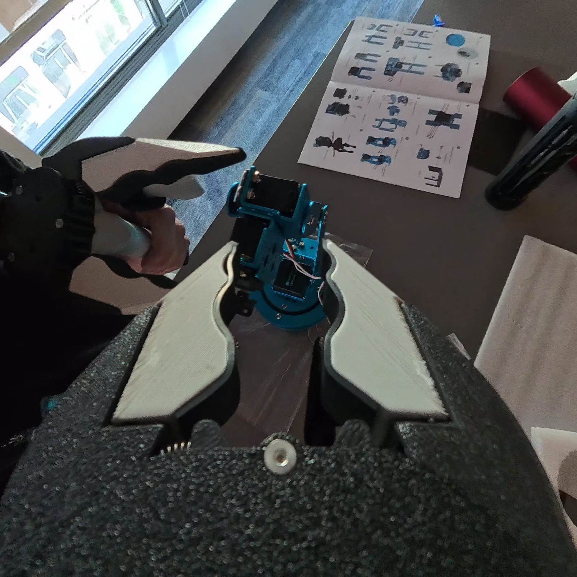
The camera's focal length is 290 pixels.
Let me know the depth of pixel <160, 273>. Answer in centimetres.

24.2

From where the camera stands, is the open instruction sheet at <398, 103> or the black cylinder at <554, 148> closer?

black cylinder

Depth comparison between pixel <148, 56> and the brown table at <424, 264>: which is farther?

pixel <148, 56>

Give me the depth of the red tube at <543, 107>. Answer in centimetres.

46.7

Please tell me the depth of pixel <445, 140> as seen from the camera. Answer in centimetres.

50.8

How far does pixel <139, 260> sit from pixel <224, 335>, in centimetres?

17.7

